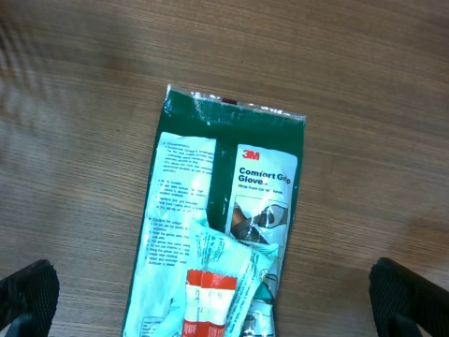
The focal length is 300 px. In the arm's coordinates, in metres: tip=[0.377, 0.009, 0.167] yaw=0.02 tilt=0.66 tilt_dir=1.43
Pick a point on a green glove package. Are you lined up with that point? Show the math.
Green glove package: at (224, 176)
Where the gripper would land if lowered vertically: (192, 248)
Gap right in the picture ≈ 0.028 m
Gap up in the picture ≈ 0.060 m
Picture right, in the arm's axes = (cos(yaw), sin(yaw)) = (cos(0.02), sin(0.02)) = (1.000, 0.020)
Picture up, in the arm's axes = (-sin(yaw), cos(yaw)) = (-0.020, 1.000)
Move = gap right × picture right + gap up × picture up = 0.028 × (1.000, 0.020) + 0.060 × (-0.020, 1.000) = (0.027, 0.061) m
Target = tip + move = (0.377, 0.009) + (0.027, 0.061) = (0.404, 0.070) m
Length of the move = √(0.027² + 0.061²) = 0.067 m
Lined up (within 0.02 m)? 0.067 ≥ 0.02, so no
